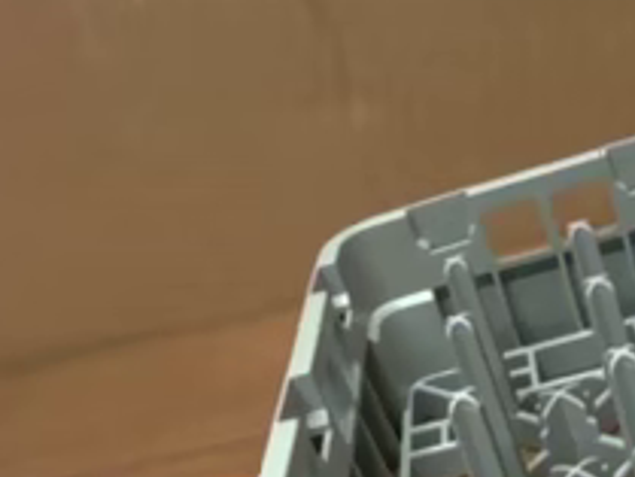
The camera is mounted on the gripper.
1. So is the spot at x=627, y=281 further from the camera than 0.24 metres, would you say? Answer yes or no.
yes
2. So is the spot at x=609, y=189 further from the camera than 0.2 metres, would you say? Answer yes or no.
yes
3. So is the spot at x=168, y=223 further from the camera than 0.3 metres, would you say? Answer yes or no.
yes
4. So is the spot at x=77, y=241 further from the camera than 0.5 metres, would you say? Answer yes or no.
yes
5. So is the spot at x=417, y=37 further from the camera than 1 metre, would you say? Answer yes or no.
no
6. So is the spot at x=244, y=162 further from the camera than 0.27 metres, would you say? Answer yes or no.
yes
